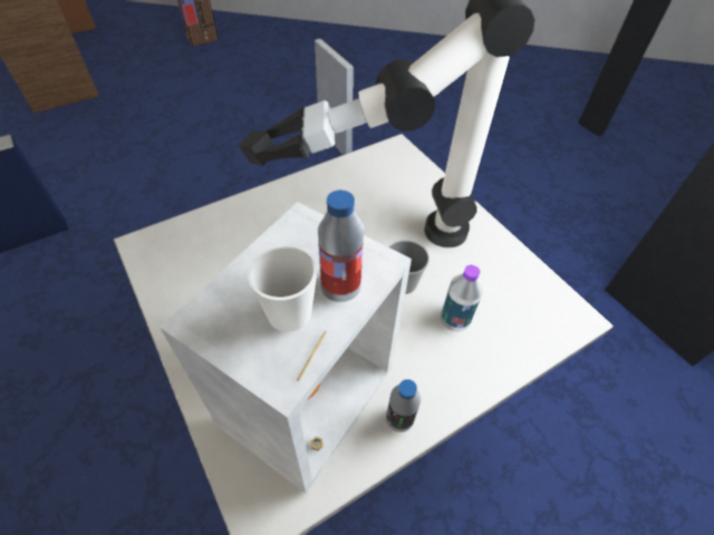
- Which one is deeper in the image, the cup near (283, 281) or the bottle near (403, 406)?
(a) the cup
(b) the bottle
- (b) the bottle
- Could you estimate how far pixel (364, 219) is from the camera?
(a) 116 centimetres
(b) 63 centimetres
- (a) 116 centimetres
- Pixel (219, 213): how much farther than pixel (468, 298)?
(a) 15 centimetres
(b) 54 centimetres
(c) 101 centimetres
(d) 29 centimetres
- (d) 29 centimetres
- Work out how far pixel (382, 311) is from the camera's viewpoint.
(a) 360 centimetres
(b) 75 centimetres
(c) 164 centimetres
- (b) 75 centimetres
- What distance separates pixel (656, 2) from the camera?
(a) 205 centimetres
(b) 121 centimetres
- (a) 205 centimetres
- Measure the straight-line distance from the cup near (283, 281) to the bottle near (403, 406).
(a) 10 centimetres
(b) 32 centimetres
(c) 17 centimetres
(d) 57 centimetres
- (b) 32 centimetres
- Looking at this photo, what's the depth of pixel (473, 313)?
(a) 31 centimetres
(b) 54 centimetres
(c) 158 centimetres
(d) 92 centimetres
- (d) 92 centimetres
